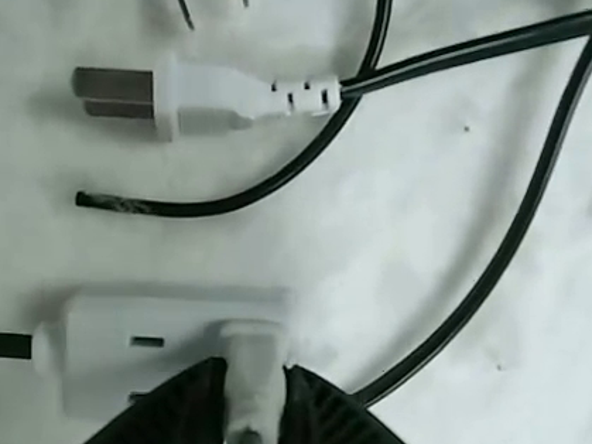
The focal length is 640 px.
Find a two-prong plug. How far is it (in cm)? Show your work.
Location: (246, 375)
Endpoints: (224, 396), (286, 394)
Size in the image = √((286 − 224)² + (396 − 394)²) = 62 px
True size ≈ 1.2 cm
Distance from the camera = focal length × true size / size in the image = 640 × 1.2 / 62 = 12.4 cm
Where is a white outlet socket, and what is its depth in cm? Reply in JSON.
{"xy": [151, 348], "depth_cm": 14.3}
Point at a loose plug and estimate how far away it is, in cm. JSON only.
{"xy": [180, 95], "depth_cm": 12.5}
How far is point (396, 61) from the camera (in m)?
0.143
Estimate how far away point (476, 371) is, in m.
0.154
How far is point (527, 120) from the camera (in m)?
0.146
